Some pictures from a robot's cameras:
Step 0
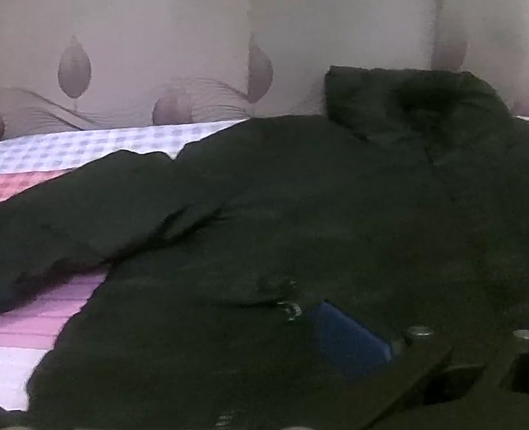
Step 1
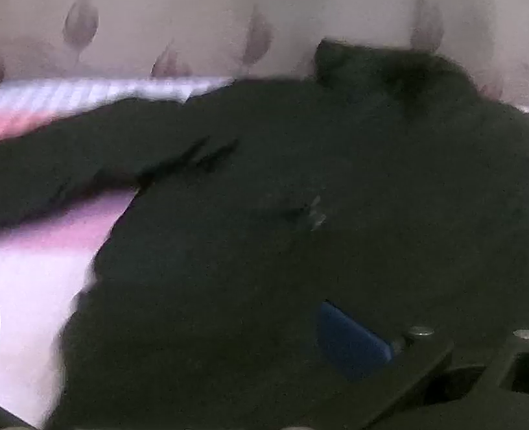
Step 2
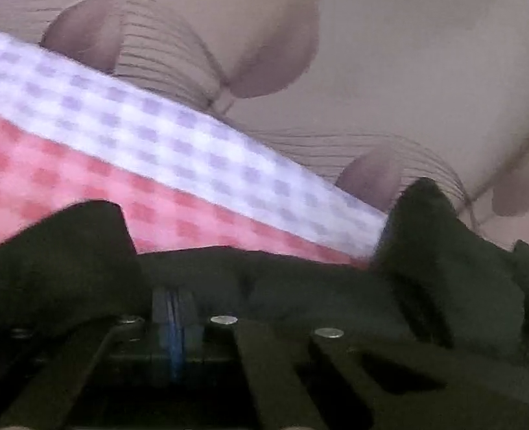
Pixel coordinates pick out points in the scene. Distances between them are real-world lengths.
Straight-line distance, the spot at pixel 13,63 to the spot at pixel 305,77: 19.1 cm.
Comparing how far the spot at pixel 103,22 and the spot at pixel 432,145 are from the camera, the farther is the spot at pixel 432,145.
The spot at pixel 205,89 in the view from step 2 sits 31.8 cm from the camera.
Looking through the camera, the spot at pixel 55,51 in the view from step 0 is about 57.9 cm away.
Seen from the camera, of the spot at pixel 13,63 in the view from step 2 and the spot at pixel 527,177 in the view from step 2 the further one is the spot at pixel 527,177 in the view from step 2.
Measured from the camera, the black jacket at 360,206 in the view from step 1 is 38.4 cm away.
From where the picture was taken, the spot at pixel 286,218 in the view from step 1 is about 36.3 cm away.
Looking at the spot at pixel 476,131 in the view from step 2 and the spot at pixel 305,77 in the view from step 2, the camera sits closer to the spot at pixel 305,77 in the view from step 2.
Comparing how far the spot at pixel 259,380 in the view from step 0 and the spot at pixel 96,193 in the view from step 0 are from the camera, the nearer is the spot at pixel 259,380 in the view from step 0.
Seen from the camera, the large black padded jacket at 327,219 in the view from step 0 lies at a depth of 39.5 cm.
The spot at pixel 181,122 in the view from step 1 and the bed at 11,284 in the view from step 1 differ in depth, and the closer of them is the bed at 11,284 in the view from step 1.
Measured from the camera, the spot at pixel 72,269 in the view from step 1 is 30.7 cm away.
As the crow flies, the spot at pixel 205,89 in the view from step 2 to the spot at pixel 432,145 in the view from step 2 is 17.3 cm.
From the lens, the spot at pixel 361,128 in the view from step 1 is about 52.1 cm away.
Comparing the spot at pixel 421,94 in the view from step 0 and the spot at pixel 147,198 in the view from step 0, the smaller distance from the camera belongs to the spot at pixel 147,198 in the view from step 0.
